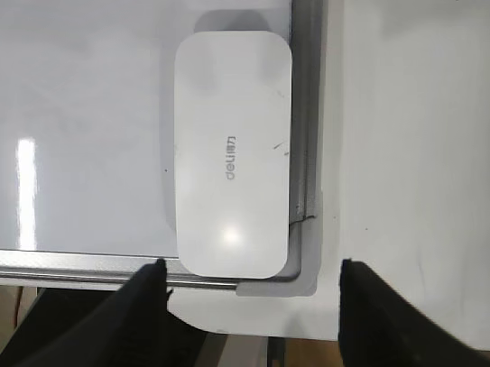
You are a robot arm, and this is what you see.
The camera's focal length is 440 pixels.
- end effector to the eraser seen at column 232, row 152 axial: 12.1 centimetres
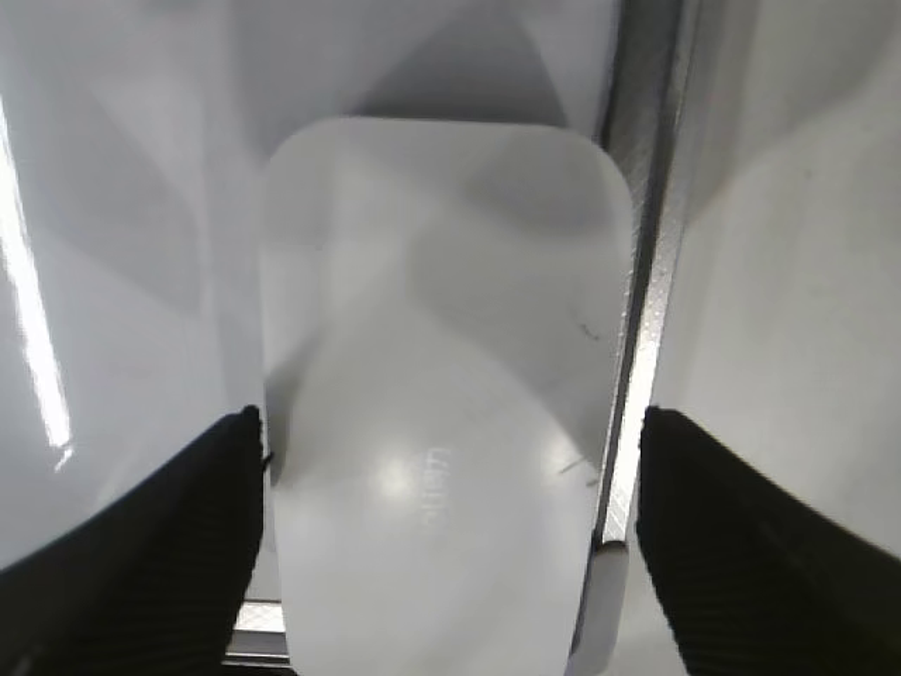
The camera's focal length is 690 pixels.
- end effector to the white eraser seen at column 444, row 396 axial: 0.6 centimetres
